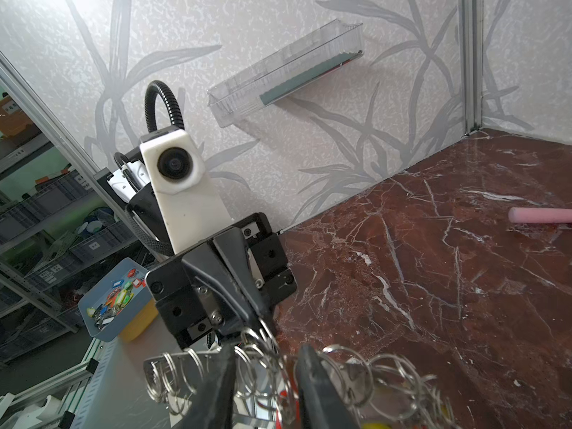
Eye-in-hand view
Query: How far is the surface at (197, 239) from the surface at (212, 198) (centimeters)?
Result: Roughly 3.5 cm.
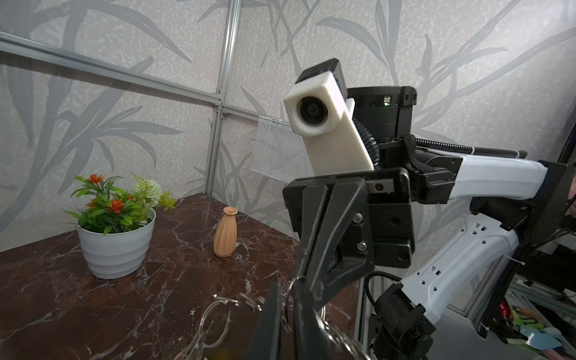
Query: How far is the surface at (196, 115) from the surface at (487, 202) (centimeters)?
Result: Roughly 86.6 cm.
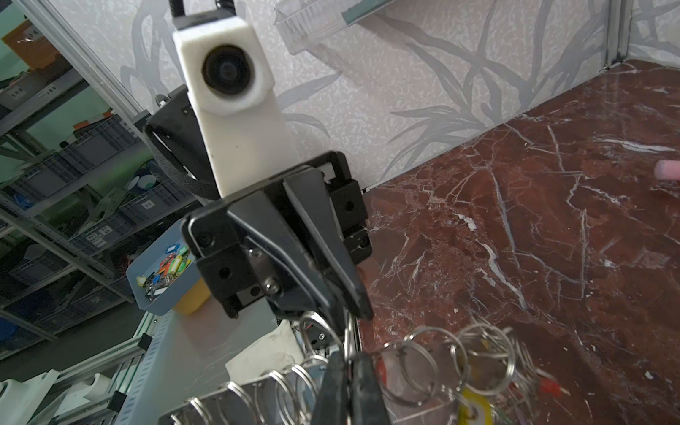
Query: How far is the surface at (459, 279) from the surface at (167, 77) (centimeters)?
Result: Roughly 68.6 cm.
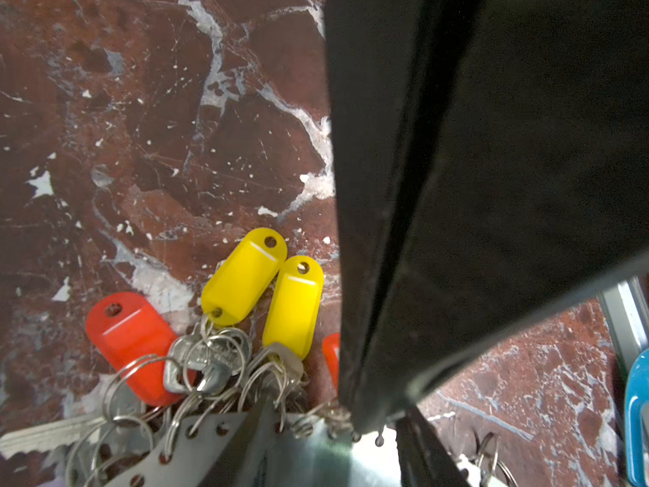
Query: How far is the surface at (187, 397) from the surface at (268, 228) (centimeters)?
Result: Roughly 7.7 cm.
